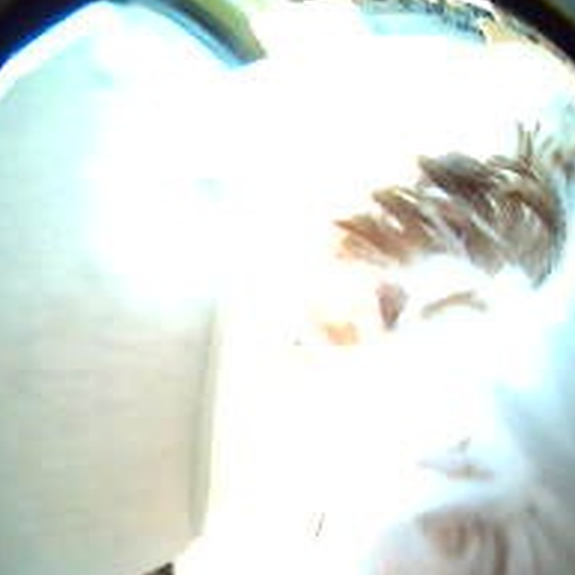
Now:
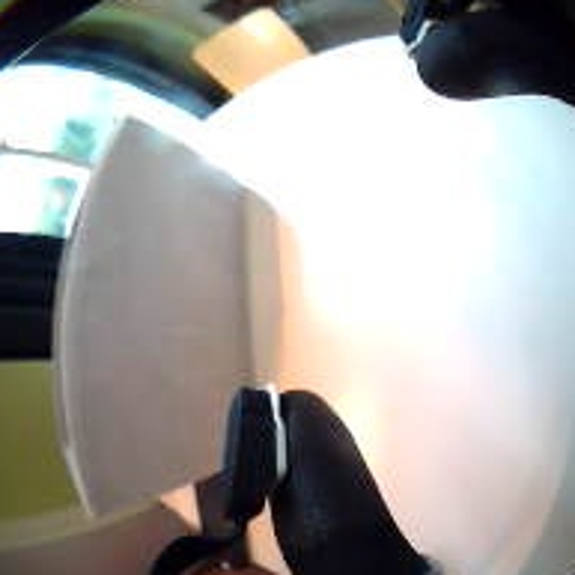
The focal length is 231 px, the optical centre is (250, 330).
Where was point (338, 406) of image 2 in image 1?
[368, 564]
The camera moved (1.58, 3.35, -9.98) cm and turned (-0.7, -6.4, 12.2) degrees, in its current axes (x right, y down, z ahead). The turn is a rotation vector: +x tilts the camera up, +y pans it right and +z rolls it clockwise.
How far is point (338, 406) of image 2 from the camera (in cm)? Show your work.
Match in image 1: (368, 564)
Lens distortion: too large to triangulate
Estimated depth ≈ 15.8 cm
